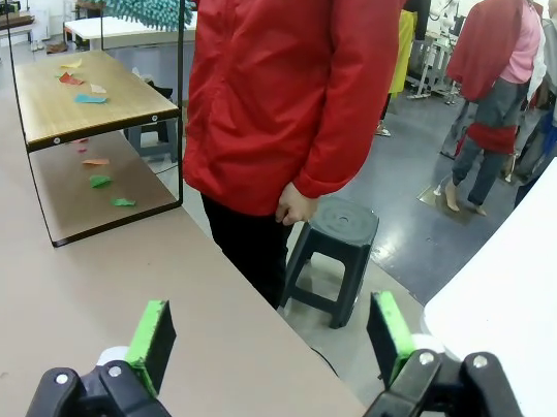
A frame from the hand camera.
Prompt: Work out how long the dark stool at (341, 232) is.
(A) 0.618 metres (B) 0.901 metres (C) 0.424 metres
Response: (C)

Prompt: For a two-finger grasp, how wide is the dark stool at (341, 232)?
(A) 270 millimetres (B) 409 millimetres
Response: (A)

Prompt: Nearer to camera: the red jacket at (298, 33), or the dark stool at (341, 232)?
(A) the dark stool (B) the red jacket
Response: (B)

